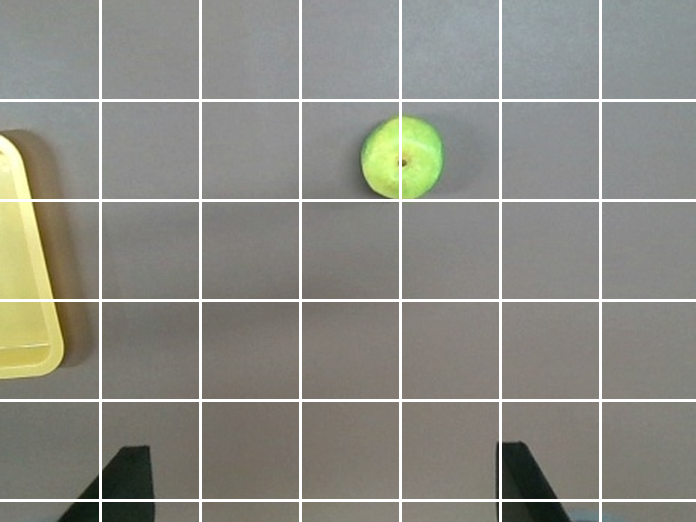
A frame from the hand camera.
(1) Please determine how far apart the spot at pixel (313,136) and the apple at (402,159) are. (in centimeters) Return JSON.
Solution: {"result_cm": 11.1}
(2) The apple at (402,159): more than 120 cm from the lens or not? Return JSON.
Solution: {"result": false}
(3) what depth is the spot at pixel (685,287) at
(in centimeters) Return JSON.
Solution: {"result_cm": 60.1}
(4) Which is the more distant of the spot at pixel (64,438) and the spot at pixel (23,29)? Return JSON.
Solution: {"result": "spot at pixel (64,438)"}
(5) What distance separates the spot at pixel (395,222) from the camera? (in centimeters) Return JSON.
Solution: {"result_cm": 60.3}
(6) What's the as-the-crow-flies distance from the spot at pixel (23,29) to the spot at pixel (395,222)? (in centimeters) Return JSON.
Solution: {"result_cm": 42.0}
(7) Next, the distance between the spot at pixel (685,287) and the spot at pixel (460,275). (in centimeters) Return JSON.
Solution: {"result_cm": 23.6}
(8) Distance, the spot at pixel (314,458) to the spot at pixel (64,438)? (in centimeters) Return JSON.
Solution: {"result_cm": 29.4}
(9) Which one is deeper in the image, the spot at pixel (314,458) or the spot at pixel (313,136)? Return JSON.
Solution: {"result": "spot at pixel (314,458)"}
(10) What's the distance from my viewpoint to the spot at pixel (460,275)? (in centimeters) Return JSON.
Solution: {"result_cm": 61.3}
